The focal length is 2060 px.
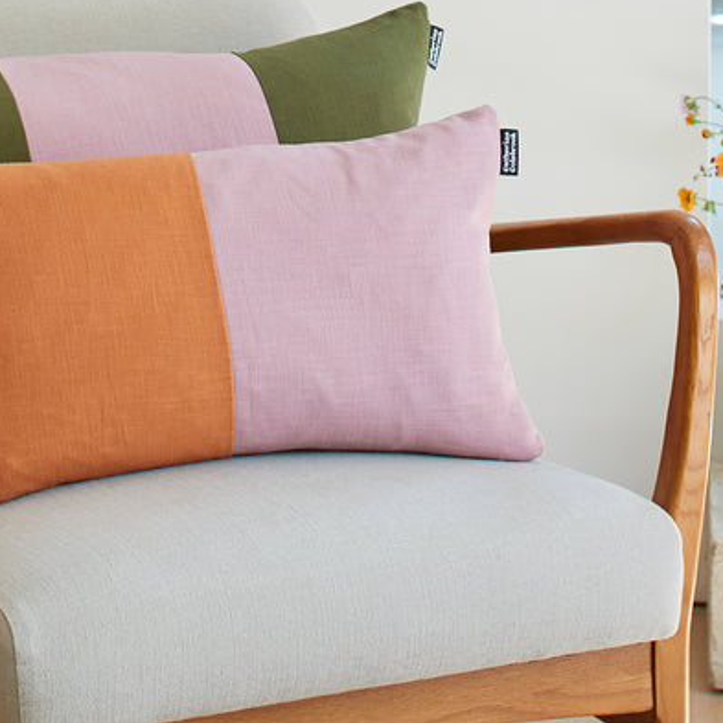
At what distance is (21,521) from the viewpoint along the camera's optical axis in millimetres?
1529

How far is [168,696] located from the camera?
4.66 feet

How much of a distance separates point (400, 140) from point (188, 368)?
300mm

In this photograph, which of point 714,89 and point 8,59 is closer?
point 8,59

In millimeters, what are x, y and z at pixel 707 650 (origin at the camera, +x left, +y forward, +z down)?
(-417, 2530, 350)

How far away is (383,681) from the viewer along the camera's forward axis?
1.50 meters

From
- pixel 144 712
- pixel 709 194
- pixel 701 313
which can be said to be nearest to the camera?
pixel 144 712

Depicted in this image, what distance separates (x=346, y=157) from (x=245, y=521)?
37cm

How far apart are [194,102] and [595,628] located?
596 millimetres

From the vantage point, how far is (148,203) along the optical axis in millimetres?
1641

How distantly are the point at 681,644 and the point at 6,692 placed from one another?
56 centimetres

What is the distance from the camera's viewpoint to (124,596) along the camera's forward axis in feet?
4.63

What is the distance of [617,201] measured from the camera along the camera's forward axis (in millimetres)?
2654

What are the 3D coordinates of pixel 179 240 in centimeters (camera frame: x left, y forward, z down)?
(14, 163, -10)

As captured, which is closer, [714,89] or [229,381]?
[229,381]

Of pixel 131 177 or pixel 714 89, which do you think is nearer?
pixel 131 177

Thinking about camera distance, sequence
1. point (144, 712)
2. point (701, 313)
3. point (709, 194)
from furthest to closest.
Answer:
point (709, 194), point (701, 313), point (144, 712)

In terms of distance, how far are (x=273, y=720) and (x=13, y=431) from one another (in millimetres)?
295

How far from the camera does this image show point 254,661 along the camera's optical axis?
1.44 meters

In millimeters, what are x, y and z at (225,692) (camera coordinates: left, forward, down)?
(95, 1441, 232)

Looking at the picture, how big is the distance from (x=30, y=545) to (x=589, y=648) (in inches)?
16.8

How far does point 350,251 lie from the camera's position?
5.53 feet

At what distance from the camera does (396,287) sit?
5.55 ft
